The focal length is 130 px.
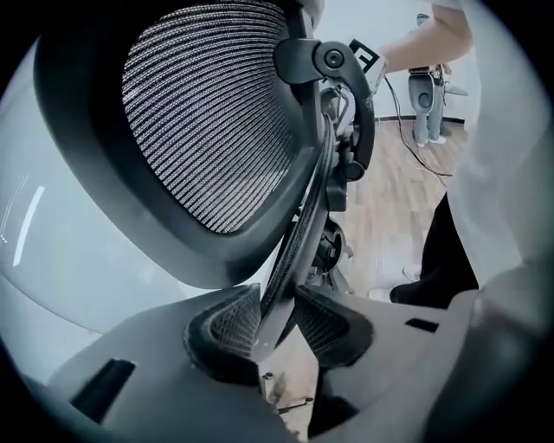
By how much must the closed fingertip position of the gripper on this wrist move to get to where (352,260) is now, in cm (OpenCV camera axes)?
(54.8, 24.0, 77.1)

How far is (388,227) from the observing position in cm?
86.4

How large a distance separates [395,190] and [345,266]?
86.9 cm

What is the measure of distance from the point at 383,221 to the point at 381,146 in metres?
1.195

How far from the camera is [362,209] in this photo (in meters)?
1.056

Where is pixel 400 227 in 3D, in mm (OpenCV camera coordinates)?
(964, 56, 812)

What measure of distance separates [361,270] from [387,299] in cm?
27.2

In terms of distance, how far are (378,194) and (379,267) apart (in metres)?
0.693

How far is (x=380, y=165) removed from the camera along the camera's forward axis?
47.03 inches

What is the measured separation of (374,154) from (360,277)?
4.874 feet

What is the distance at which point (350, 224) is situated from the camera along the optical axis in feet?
3.418

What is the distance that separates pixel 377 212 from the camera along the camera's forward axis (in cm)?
97.0

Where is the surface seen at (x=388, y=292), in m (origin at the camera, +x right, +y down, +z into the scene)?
(0.726, 0.477, 0.647)

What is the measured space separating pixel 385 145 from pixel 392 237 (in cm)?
135.4

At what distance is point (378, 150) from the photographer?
51.93 inches

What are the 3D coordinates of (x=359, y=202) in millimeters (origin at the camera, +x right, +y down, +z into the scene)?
(763, -179, 1108)

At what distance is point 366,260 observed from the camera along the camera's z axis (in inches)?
32.81

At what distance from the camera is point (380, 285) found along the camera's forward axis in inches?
27.64

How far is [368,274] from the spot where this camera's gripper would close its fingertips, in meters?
0.971

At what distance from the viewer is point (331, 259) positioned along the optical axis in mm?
361
